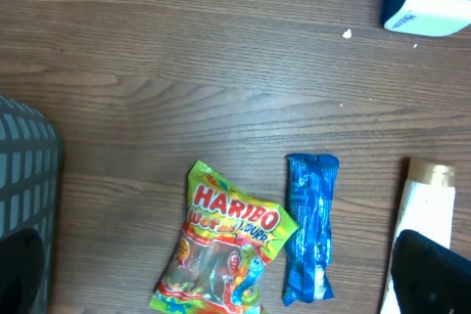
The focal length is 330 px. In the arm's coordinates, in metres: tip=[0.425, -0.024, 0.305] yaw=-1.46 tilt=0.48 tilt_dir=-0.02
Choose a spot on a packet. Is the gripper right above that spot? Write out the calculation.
Packet: pixel (237, 228)
Spot straight below the gripper: (194, 163)
Error right in the picture ≈ 0.050 m
Error up in the picture ≈ -0.070 m
Picture right, in the arm's axes = (cos(yaw), sin(yaw)) = (cos(-1.46), sin(-1.46)) = (0.111, -0.994)
Picture up, in the arm's axes = (-sin(yaw), cos(yaw)) = (0.994, 0.111)
Move = error right × picture right + error up × picture up = 0.050 × (0.111, -0.994) + (-0.070) × (0.994, 0.111) = (-0.064, -0.057) m
Goal = tip + move = (0.425, -0.024) + (-0.064, -0.057) = (0.361, -0.081) m
Length of the move = √((-0.064)² + (-0.057)²) = 0.086 m
Lined up (within 0.02 m)? 0.086 ≥ 0.02, so no
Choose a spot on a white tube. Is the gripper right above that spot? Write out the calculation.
White tube: pixel (428, 194)
Spot straight below the gripper: (194, 163)
Error right in the picture ≈ 0.269 m
Error up in the picture ≈ -0.030 m
Picture right, in the arm's axes = (cos(yaw), sin(yaw)) = (cos(-1.46), sin(-1.46)) = (0.111, -0.994)
Picture up, in the arm's axes = (-sin(yaw), cos(yaw)) = (0.994, 0.111)
Move = error right × picture right + error up × picture up = 0.269 × (0.111, -0.994) + (-0.030) × (0.994, 0.111) = (0.000, -0.271) m
Goal = tip + move = (0.425, -0.024) + (0.000, -0.271) = (0.425, -0.295) m
Length of the move = √(0.000² + (-0.271)²) = 0.271 m
Lined up (within 0.02 m)? 0.271 ≥ 0.02, so no
